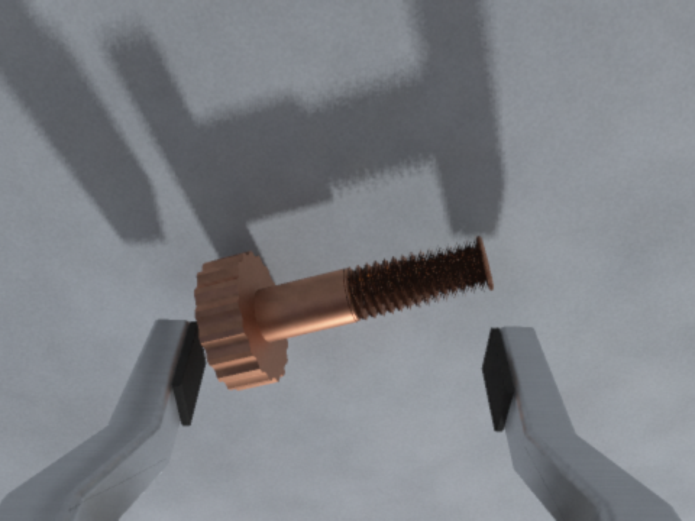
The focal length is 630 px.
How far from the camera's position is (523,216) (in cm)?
13.8

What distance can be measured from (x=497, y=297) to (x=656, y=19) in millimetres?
69

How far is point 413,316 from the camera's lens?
0.156 m

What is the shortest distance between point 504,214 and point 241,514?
0.138m

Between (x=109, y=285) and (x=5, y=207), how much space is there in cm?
2.8

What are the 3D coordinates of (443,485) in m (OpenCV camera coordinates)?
(0.031, 0.072, 0.200)

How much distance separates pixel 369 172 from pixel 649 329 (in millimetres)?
85

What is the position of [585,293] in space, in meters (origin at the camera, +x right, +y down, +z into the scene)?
(0.058, 0.008, 0.151)

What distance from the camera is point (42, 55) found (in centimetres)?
11.6

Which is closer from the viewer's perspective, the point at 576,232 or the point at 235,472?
the point at 576,232

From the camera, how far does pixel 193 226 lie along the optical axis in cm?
13.9

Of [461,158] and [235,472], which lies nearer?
[461,158]

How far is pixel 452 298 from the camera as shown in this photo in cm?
15.2

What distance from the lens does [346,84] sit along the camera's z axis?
0.391 ft

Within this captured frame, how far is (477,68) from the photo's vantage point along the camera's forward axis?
0.385ft

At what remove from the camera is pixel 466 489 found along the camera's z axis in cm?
20.2
